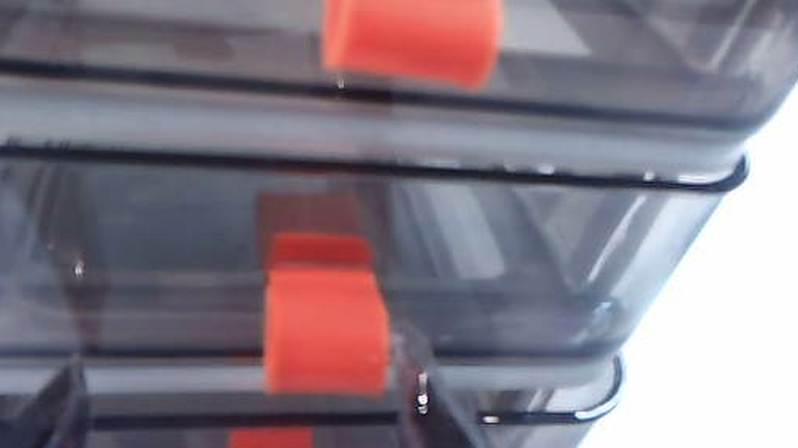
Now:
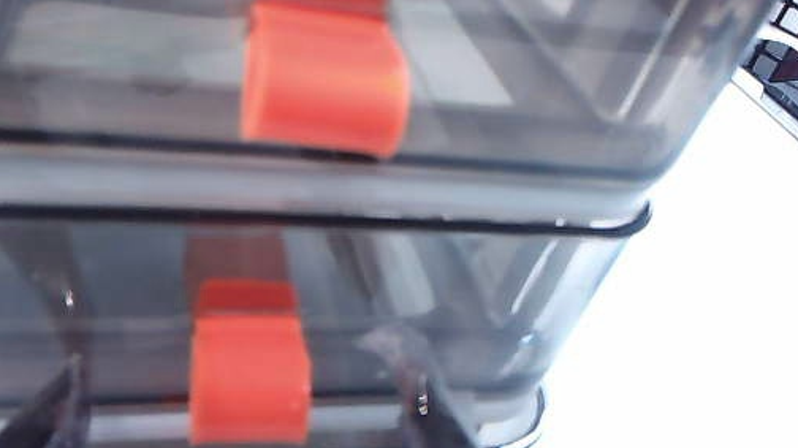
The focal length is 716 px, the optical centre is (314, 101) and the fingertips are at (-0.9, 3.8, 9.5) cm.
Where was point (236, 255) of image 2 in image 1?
[309, 211]
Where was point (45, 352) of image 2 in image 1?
[120, 300]
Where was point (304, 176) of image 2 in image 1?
[382, 121]
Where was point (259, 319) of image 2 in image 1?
[334, 272]
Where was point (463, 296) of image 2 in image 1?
[536, 260]
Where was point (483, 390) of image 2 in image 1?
[559, 355]
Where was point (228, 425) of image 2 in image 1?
[305, 375]
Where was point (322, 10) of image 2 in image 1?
out of view
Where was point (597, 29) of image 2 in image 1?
out of view
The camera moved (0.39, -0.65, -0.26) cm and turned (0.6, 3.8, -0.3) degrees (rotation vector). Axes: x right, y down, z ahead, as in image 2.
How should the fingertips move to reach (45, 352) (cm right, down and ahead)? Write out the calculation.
Same point in image 1: (120, 300)
Lens distortion: small
With the camera's turn undone = (120, 300) rotated by (-0.6, -3.8, 0.3) degrees = (66, 311)
Shift in y = 311 - 352 = -41 px
Pixels from centre = 311 - 101 = 210 px
Depth = (focal length · move down - pixels from centre · move ahead) / shift = (716 · (-0.65) - 210 · (-0.26)) / (-41) = (-465.4 - (-54.6)) / (-41) = -410.8 / (-41) = 10.0 cm
Right of the camera = (x - centre x) · depth / focal length = (45 - 314) · 10.0 / 716 = -3.8 cm
Down from the camera = (y - centre y) · depth / focal length = (352 - 101) · 10.0 / 716 = 3.5 cm
From the fingertips = (right, down, depth) - fingertips = (-3.8, 3.5, 10.0) - (-0.9, 3.8, 9.5) = (-2.9, -0.3, 0.5) cm
Is that point where the fingertips would close? maybe
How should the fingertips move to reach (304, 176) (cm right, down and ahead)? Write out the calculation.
Same point in image 1: (382, 121)
Lens distortion: small
With the camera's turn undone = (382, 121) rotated by (-0.6, -3.8, 0.3) degrees = (334, 129)
Shift in y = 129 - 176 = -47 px
Pixels from centre = 129 - 101 = 28 px
Depth = (focal length · move down - pixels from centre · move ahead) / shift = (716 · (-0.65) - 28 · (-0.26)) / (-47) = (-465.4 - (-7.28)) / (-47) = -458.12 / (-47) = 9.7 cm
Right of the camera = (x - centre x) · depth / focal length = (304 - 314) · 9.7 / 716 = -0.1 cm
Down from the camera = (y - centre y) · depth / focal length = (176 - 101) · 9.7 / 716 = 1.0 cm
From the fingertips = (right, down, depth) - fingertips = (-0.1, 1.0, 9.7) - (-0.9, 3.8, 9.5) = (0.8, -2.8, 0.2) cm
Is that point where the fingertips would close? no
